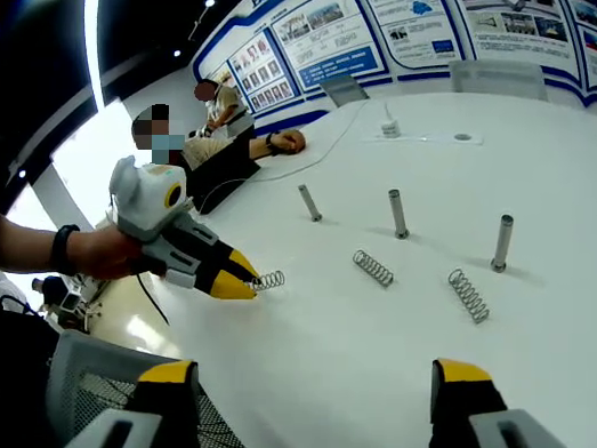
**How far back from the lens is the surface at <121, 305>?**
2286 mm

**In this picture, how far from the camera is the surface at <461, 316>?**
153 mm

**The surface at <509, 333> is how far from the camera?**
117 mm

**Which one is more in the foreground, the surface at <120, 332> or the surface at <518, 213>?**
the surface at <518, 213>

